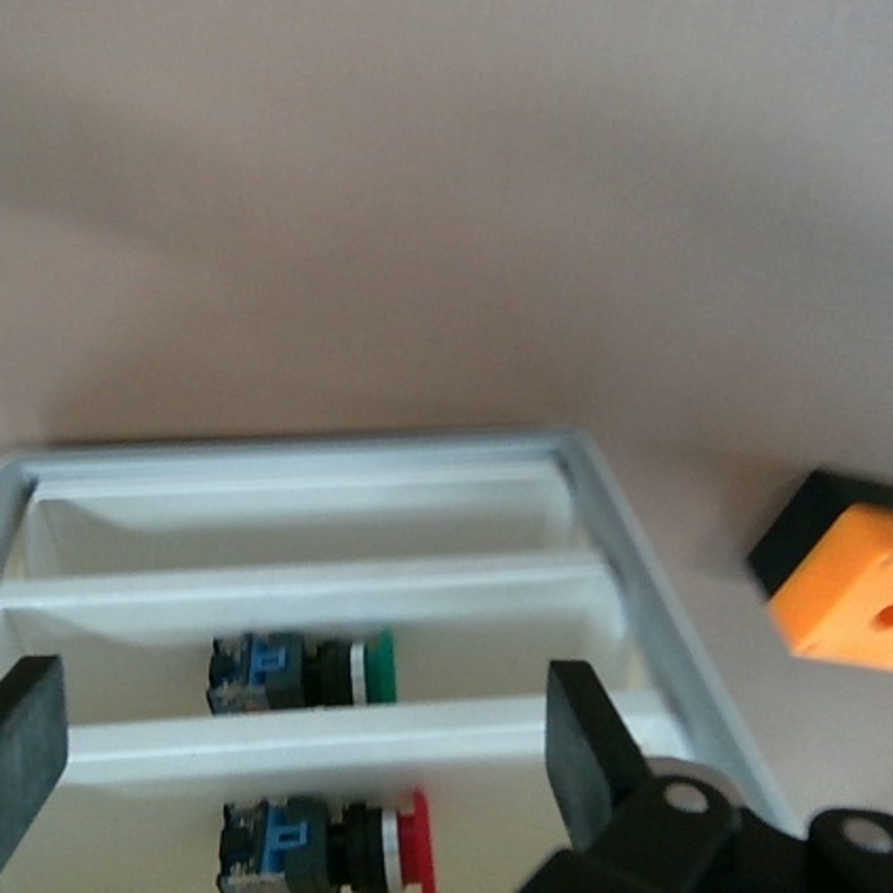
(1) From the gripper's perspective, how far above or below its aim is the drawer at (311, 457)? A rough figure will do. Answer in a sentence.
Solution: Viewed through the wrist-mounted camera, the drawer at (311, 457) is displaced vertically from the gripper's boresight by 13 mm up.
(2) Where along the depth axis is the drawer at (311, 457), counting from the camera? A rough figure will do. Answer in a sentence.
Solution: The estimated depth of the drawer at (311, 457) from the camera is 390 mm.
